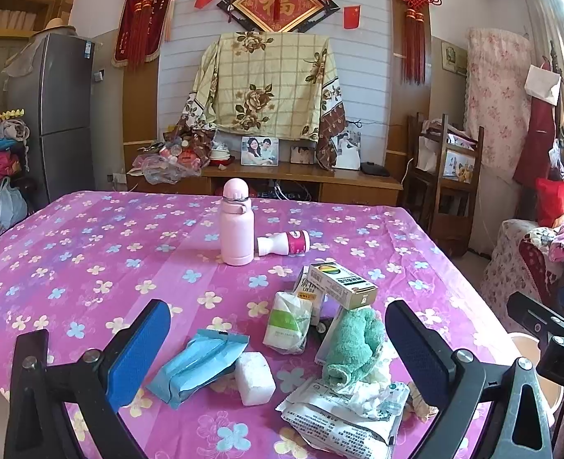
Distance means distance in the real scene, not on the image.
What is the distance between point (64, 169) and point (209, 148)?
3.461ft

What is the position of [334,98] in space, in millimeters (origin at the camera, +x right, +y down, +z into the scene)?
(337, -828, 1438)

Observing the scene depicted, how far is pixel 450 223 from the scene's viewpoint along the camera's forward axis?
1.349 meters

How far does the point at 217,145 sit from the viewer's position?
1.580m

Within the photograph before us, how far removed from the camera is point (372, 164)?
1751 mm

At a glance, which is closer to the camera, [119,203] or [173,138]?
[119,203]

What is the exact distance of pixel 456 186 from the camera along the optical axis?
1.331m

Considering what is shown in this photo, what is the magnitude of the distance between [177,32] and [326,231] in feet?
6.025

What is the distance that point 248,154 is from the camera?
162.5cm

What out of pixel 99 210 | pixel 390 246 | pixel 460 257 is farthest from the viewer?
pixel 460 257

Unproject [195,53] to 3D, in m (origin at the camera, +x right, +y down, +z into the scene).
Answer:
(-0.614, -1.271, 1.430)

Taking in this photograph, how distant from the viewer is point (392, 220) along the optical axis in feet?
2.543

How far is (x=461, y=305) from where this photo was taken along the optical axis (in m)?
0.386

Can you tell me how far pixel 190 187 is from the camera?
1.481 m

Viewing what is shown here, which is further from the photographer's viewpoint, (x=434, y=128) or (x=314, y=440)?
(x=434, y=128)

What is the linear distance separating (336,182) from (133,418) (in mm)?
1515

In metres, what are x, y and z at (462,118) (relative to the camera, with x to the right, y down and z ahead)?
(1.487, -0.901, 1.538)

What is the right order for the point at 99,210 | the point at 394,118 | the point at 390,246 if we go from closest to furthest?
1. the point at 390,246
2. the point at 99,210
3. the point at 394,118

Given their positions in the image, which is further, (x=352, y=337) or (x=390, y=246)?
(x=390, y=246)

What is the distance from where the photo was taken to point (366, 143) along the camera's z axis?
171.4cm

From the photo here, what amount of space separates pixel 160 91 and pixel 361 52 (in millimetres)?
1495

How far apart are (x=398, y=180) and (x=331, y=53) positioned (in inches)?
40.64

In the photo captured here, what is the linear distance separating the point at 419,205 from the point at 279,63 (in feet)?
4.401
